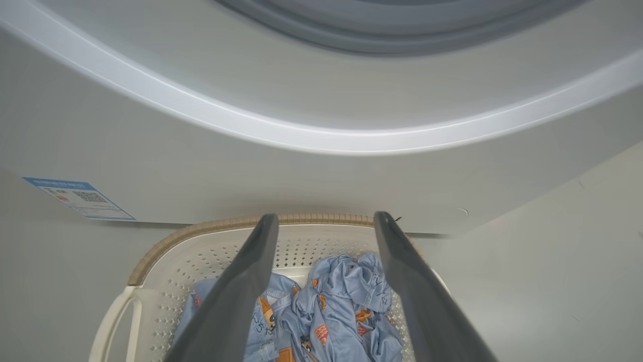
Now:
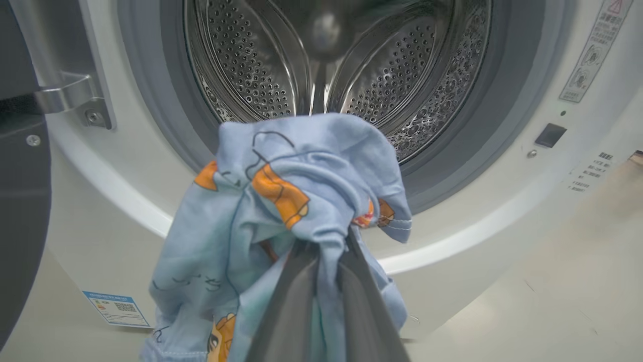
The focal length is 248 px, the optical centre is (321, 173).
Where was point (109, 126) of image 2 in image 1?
out of view
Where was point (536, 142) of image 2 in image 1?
out of view
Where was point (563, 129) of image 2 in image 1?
out of view
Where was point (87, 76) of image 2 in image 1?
out of view
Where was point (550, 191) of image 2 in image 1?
out of view
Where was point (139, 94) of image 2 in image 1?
out of view
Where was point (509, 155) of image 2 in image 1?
out of view
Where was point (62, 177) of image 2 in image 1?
out of view
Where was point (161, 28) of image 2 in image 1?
out of view
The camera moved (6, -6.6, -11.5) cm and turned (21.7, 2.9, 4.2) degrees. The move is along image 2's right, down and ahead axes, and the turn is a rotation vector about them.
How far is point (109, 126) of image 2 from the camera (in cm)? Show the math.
Same point in image 1: out of view, so can't triangulate
Depth by eye ≈ 16.8 cm
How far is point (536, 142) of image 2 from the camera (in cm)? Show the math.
Same point in image 1: out of view, so can't triangulate
Depth by eye ≈ 20.1 cm
